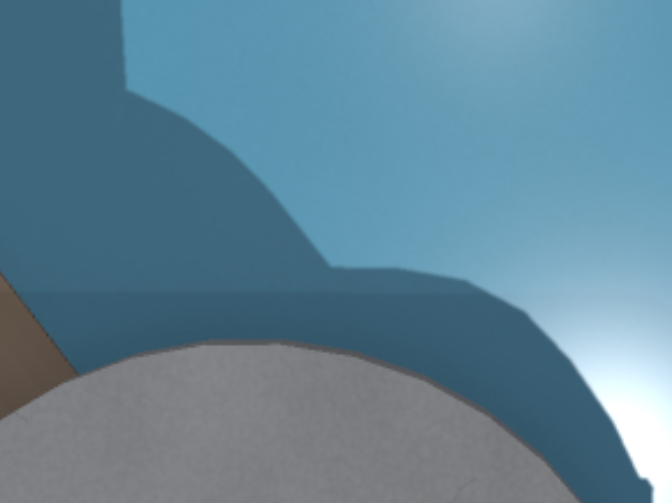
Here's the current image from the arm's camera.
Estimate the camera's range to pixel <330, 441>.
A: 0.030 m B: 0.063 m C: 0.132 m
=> C
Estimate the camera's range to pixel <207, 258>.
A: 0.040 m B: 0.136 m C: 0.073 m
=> B
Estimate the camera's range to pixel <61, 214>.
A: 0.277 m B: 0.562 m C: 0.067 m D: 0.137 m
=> D
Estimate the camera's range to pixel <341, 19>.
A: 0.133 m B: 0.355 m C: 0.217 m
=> A
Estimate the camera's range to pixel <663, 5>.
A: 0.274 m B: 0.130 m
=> B
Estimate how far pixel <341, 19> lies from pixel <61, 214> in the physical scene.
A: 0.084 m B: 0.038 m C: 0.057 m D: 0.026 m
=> B
